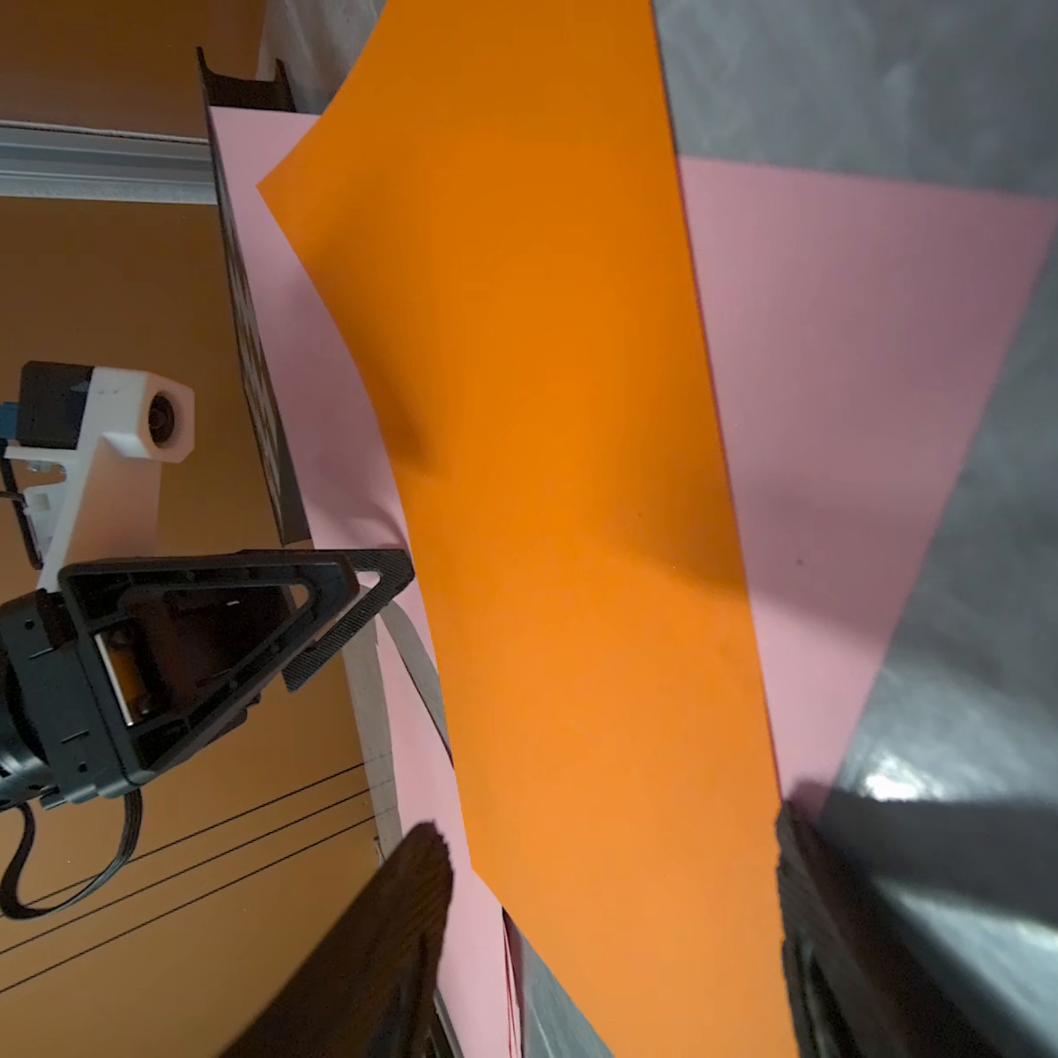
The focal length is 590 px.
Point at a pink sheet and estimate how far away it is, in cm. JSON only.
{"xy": [868, 284], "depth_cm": 7.0}
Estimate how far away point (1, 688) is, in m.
0.207
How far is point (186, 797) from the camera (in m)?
0.639
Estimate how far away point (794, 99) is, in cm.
7.3
